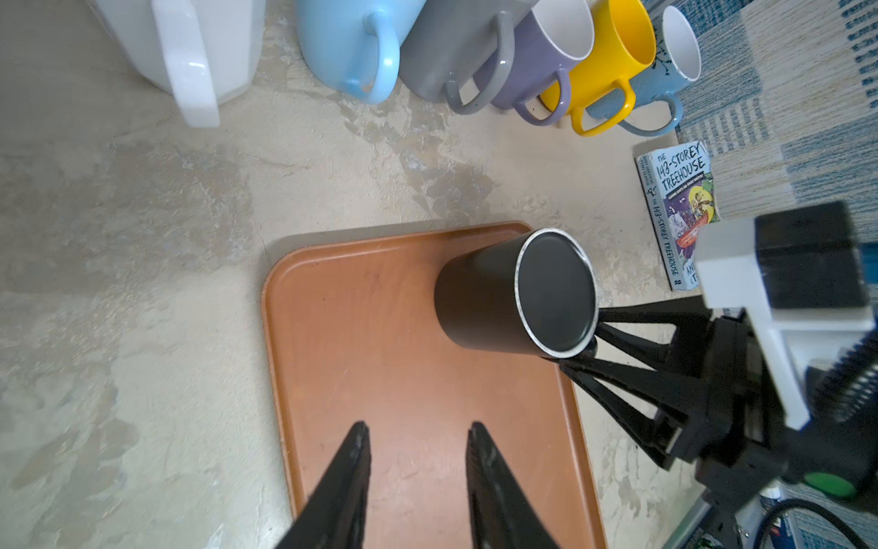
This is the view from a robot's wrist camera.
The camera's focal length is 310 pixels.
If the robot grabbed the book when it meant to grab the black mug, did it err to the left or right?
A. right
B. left
Answer:
A
After turning the image 90 degrees counterclockwise, is the black mug below or above the book?
A. below
B. above
Answer:
A
In a Cartesian frame with y pointing up over the image, would subtracting the y of the book from the y of the black mug give a negative or positive number?
A. negative
B. positive
Answer:
A
